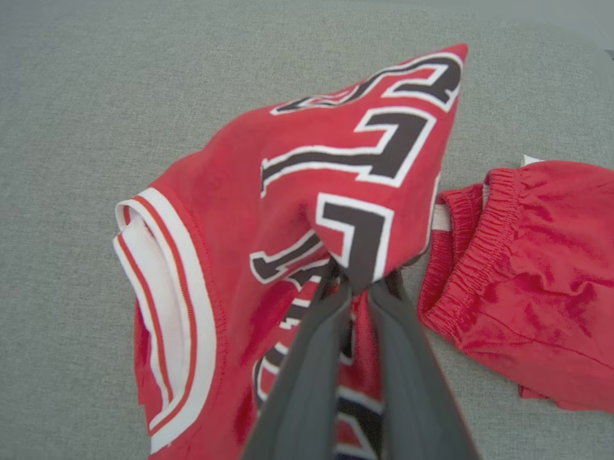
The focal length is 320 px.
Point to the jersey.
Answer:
(323, 166)

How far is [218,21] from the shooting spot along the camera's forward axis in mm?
296

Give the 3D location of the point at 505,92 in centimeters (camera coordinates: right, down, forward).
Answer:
(16.5, -11.5, 24.1)

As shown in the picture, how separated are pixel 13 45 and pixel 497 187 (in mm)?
440

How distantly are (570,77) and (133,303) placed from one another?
1.287 feet

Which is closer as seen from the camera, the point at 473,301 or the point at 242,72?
the point at 473,301

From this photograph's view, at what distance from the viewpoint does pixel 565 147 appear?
22.3 centimetres

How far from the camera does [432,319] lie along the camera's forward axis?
0.167 meters

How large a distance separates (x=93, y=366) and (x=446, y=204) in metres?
0.249

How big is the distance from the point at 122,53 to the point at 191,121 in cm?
10.7

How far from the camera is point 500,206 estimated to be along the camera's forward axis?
6.60 inches

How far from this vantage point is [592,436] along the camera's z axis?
0.168 metres

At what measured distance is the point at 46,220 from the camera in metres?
0.243

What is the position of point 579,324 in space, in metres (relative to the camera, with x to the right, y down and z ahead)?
(0.149, 0.053, 0.153)

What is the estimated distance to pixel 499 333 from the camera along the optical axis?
160 mm

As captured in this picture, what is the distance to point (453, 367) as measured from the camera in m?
0.186

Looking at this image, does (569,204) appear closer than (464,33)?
Yes

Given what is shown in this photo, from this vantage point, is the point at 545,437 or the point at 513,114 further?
the point at 513,114
